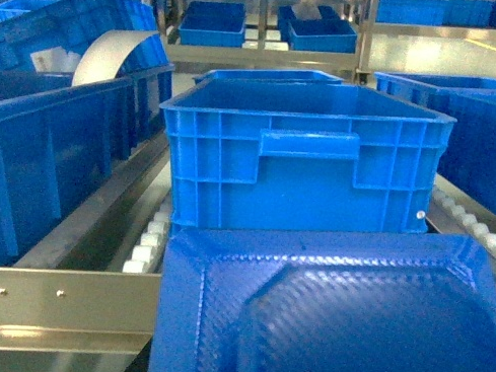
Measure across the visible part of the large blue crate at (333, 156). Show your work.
True size ~ 29.0 cm
Edge pixels: (172, 153), (438, 158)
Apparent size = sqrt((438 - 172)**2 + (158 - 153)**2) = 266 px
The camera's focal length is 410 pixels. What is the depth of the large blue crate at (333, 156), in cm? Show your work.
Distance from the camera = focal length * true size / apparent size = 410 * 29.0 / 266 = 44.7 cm
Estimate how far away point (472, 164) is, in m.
0.70
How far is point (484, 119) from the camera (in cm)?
65.6
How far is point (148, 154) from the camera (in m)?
0.81
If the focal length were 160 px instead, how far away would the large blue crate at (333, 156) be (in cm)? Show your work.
Distance from the camera = focal length * true size / apparent size = 160 * 29.0 / 266 = 17.4 cm
